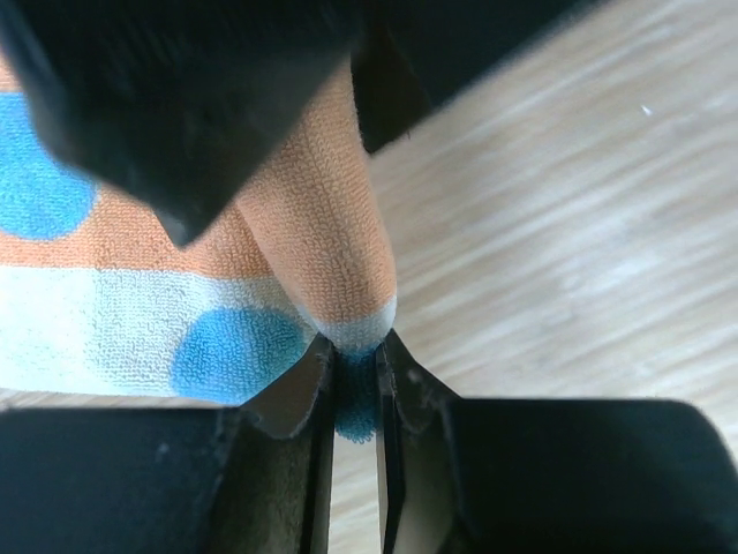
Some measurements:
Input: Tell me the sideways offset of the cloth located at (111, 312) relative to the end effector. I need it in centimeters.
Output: 8.3 cm to the left
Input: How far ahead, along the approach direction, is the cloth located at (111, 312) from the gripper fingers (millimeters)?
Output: 6 mm
